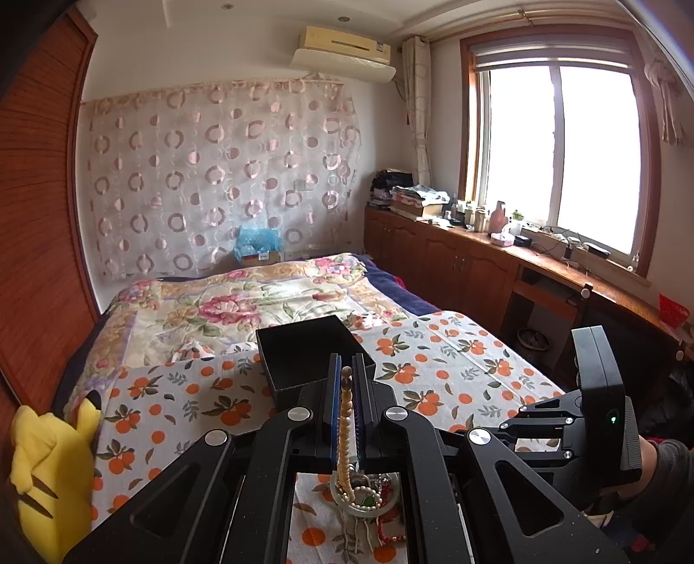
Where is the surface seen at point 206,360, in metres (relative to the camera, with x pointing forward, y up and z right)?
(0.373, -0.103, -0.221)

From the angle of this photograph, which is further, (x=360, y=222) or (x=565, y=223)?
(x=360, y=222)

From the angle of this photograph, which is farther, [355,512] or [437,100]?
[437,100]

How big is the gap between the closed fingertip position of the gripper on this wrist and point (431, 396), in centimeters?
26.4

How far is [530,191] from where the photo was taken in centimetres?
143.0

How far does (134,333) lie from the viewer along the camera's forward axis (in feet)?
2.552

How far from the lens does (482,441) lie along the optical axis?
6.0 centimetres

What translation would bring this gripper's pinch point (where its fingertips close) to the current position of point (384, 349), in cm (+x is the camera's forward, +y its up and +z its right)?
(30.5, -5.6, 6.2)

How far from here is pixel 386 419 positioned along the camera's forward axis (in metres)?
0.075

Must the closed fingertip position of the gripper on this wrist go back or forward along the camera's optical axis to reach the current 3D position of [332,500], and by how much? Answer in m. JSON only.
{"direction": "forward", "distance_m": 0.076}

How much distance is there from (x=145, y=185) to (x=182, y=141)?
16.66 inches

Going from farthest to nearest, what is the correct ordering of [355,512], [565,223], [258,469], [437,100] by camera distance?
[437,100] → [565,223] → [355,512] → [258,469]

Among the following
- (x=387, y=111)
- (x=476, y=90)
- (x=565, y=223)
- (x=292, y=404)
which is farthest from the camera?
(x=387, y=111)

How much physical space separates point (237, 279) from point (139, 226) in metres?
1.092

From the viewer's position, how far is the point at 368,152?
6.937 ft

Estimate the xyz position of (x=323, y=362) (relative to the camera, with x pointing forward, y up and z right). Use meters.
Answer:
(0.396, -0.101, -0.035)

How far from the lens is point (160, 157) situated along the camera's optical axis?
1.394 metres

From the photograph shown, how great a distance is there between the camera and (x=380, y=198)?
86.39 inches

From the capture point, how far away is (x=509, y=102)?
130.7 centimetres

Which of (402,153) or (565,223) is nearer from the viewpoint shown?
(565,223)

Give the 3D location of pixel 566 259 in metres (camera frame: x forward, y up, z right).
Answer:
(1.146, 0.208, 1.269)

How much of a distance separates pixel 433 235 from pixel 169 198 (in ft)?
6.272

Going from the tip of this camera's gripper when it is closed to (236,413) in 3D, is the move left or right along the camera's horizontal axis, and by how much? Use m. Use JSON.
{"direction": "left", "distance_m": 0.140}

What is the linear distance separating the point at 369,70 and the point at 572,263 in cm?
207.6

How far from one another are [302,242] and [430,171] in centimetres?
125.9

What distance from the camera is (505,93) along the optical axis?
1.292 metres

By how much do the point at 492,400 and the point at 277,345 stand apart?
329mm
